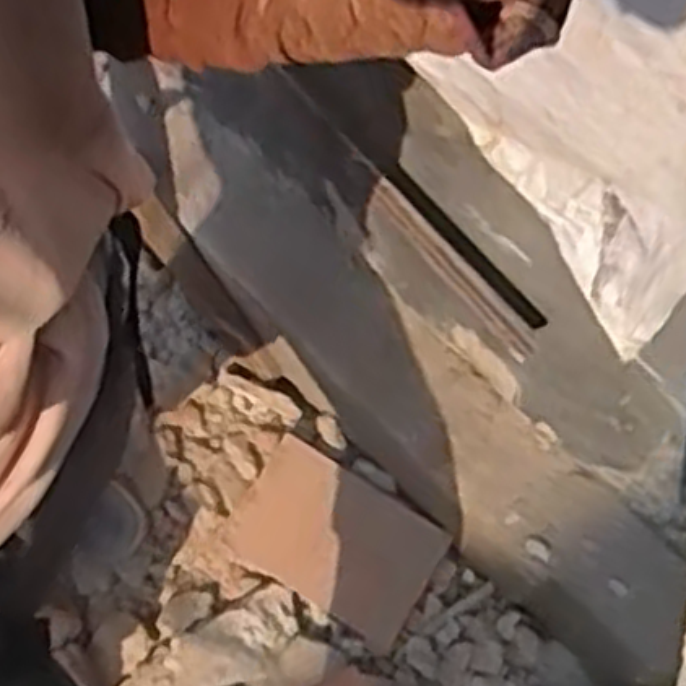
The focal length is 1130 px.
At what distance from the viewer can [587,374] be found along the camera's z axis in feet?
3.620

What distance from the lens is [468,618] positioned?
139.7cm

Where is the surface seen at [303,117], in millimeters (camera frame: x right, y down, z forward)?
(-40, -218, 1125)

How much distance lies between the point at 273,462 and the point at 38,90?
1087mm

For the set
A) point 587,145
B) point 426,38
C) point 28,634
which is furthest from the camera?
point 587,145

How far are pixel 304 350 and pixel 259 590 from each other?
303 mm

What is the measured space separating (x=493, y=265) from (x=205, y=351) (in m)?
0.505

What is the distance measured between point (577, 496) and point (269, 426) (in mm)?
404

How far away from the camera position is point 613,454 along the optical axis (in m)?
1.183

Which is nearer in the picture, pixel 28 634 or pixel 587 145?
pixel 28 634

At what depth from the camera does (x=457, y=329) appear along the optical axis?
4.196 feet

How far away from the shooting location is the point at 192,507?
4.555 ft

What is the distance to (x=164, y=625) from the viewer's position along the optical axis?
1.351m

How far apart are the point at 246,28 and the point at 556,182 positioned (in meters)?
0.458

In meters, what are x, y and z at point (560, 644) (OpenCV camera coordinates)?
(0.269, 0.376, 1.401)

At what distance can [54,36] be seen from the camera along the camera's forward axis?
1.126 feet

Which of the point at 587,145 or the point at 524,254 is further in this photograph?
the point at 524,254

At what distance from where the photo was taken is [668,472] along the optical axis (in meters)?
1.119

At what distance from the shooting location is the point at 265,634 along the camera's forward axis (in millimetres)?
1344

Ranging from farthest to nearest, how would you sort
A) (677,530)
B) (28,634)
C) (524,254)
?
1. (677,530)
2. (524,254)
3. (28,634)

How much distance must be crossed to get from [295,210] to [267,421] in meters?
0.279

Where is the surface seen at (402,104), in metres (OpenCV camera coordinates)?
(0.050, -0.206, 1.014)
